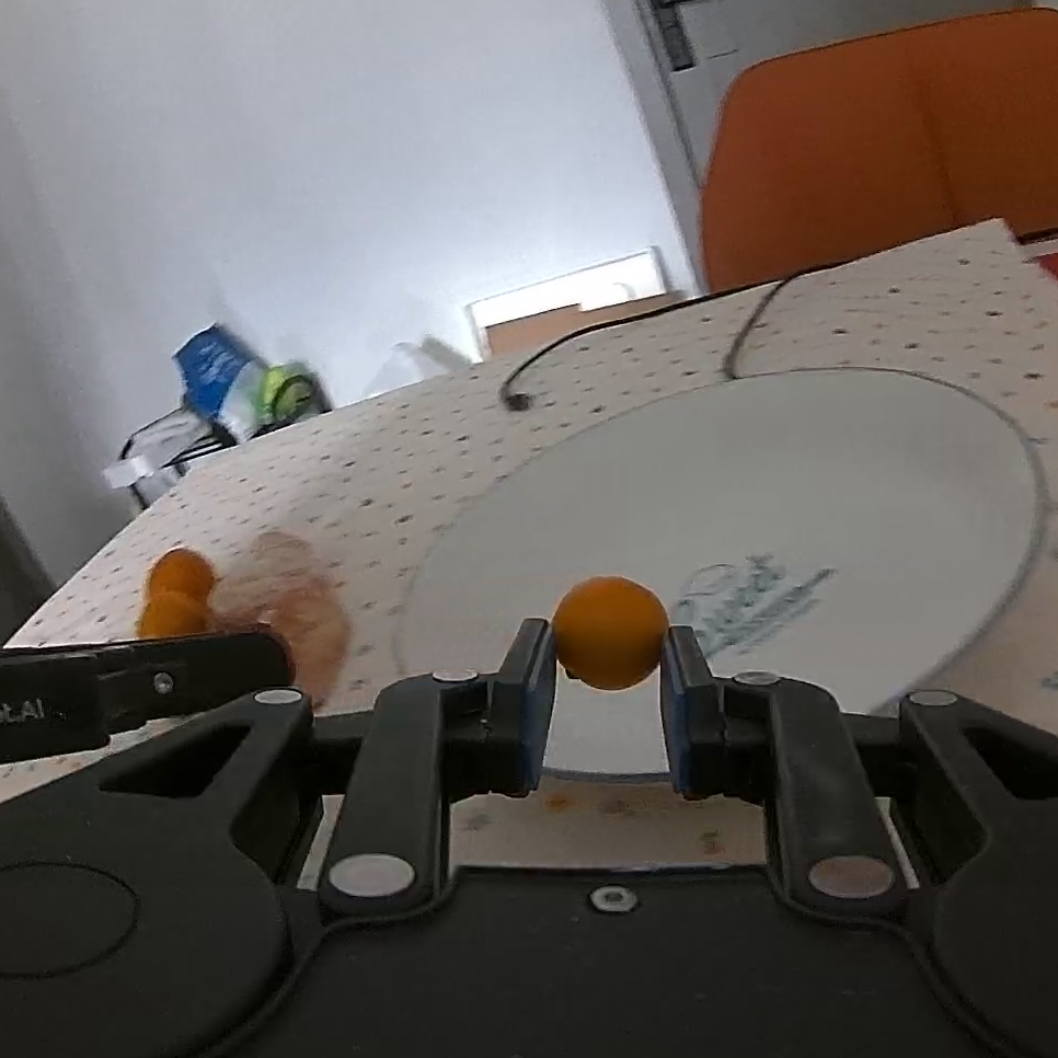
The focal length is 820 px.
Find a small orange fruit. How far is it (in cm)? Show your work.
Position in the image: (610, 633)
Edges: (593, 687), (621, 577)
Span in pixels = sqrt((621 - 593)^2 + (687 - 577)^2) = 114 px
Physical span: about 1.9 cm
Depth = focal length * physical span / span in pixels = 820 * 1.9 / 114 = 13.7 cm
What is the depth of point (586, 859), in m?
0.197
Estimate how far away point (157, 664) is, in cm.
13.3
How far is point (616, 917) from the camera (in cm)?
5.3
